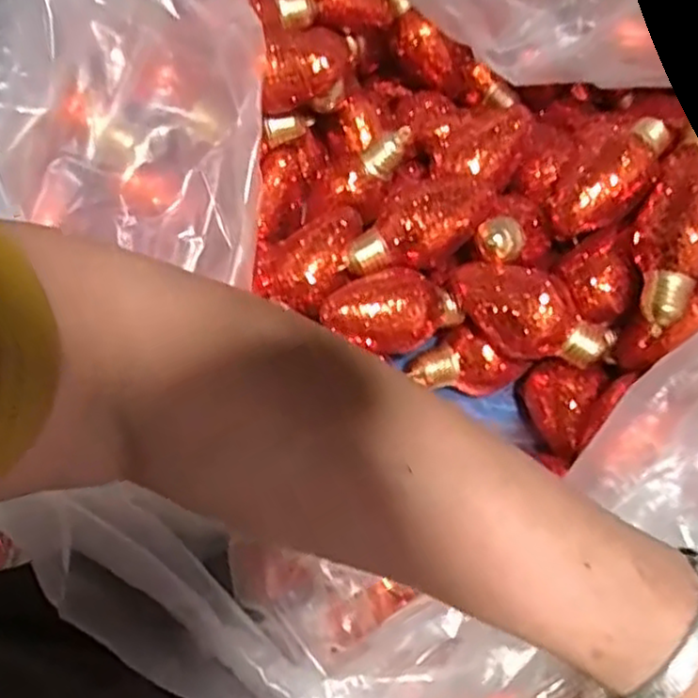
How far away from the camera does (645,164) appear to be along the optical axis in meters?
0.43

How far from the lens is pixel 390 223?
0.43 meters

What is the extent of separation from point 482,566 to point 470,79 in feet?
1.53

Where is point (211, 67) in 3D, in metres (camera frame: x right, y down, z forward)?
(-0.084, -0.172, 0.437)

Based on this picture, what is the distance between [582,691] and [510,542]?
0.18 meters

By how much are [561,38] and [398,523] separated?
1.280ft

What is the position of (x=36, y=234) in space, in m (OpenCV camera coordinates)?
(-0.084, -0.031, 0.192)

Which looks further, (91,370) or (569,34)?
(569,34)

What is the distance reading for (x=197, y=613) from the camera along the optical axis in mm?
358

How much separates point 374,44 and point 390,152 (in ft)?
0.45

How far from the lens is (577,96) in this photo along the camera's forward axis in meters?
0.62

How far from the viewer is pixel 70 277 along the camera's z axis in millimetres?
191

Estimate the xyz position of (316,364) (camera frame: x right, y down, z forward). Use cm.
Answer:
(-0.9, 0.4, 19.8)

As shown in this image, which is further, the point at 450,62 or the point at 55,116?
the point at 450,62

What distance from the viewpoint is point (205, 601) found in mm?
359

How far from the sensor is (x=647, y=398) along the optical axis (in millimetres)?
327

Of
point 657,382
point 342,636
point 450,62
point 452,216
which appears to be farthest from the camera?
point 450,62

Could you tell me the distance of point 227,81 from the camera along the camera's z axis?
451 mm

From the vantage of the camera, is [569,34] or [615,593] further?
[569,34]

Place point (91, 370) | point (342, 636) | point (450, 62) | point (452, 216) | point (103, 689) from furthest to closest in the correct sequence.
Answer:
point (450, 62) > point (452, 216) > point (342, 636) > point (103, 689) > point (91, 370)

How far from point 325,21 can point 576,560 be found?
422 mm

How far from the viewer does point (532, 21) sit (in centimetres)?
47.7

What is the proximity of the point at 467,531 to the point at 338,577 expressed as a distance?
0.714ft
